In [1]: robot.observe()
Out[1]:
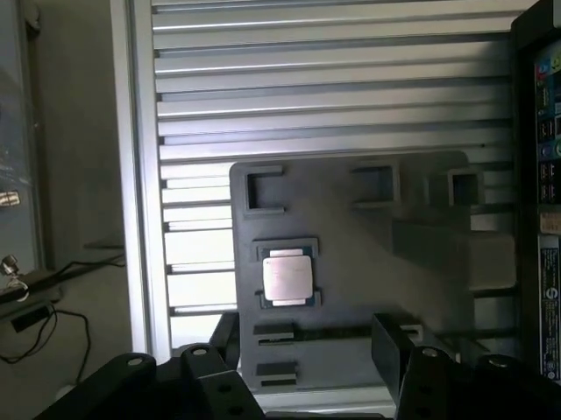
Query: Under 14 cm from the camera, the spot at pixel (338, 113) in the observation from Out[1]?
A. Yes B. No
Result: B. No
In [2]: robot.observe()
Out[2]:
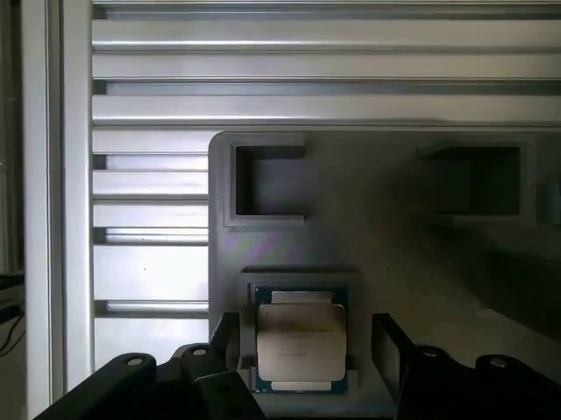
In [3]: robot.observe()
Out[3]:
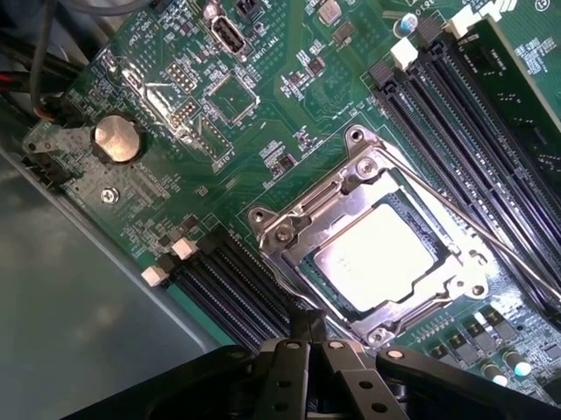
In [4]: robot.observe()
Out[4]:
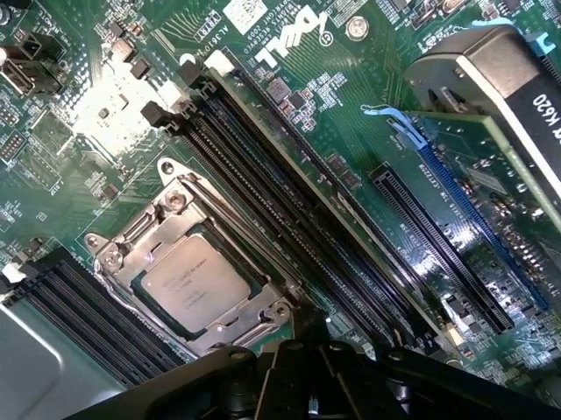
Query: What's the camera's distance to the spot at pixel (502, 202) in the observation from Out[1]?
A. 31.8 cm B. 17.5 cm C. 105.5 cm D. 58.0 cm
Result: A. 31.8 cm
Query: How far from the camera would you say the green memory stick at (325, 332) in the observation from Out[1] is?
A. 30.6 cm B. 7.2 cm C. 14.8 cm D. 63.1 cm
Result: A. 30.6 cm
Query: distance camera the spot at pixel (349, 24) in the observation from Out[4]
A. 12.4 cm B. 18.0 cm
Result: A. 12.4 cm
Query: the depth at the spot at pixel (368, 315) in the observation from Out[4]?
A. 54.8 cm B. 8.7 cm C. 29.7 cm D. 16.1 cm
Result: D. 16.1 cm
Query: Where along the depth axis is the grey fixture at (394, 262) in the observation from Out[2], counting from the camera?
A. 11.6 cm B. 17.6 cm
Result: B. 17.6 cm
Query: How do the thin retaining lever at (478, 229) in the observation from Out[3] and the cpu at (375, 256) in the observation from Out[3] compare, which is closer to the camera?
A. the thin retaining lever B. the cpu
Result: A. the thin retaining lever
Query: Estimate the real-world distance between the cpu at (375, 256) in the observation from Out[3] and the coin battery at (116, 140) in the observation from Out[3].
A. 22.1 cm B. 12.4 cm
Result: B. 12.4 cm
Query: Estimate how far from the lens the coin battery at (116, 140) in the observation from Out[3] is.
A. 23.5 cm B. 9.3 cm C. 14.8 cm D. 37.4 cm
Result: C. 14.8 cm
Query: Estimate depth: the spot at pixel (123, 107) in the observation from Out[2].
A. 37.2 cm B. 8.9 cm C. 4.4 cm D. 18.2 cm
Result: D. 18.2 cm
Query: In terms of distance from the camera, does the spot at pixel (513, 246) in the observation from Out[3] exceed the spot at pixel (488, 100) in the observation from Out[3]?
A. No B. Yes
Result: B. Yes
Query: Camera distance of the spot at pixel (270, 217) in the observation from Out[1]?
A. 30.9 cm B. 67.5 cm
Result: A. 30.9 cm
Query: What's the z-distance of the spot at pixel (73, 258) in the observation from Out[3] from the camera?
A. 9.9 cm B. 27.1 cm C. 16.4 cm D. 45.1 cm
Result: C. 16.4 cm
